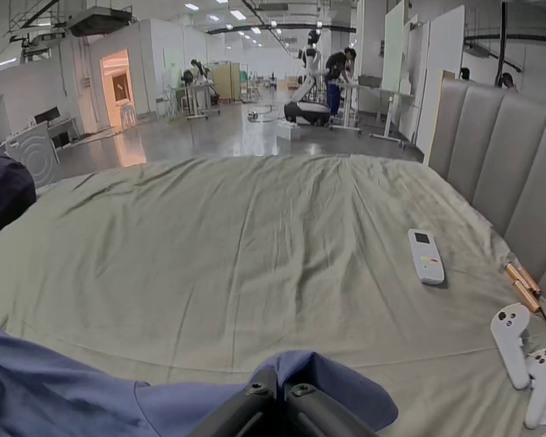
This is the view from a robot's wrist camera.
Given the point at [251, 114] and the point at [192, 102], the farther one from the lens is the point at [192, 102].
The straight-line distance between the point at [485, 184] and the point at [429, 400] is 57.7 cm.
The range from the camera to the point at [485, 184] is 50.0 cm.
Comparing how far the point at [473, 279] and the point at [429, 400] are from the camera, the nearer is the point at [429, 400].
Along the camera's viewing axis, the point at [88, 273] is 38.8 cm out.
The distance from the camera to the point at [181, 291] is 35.1 cm.
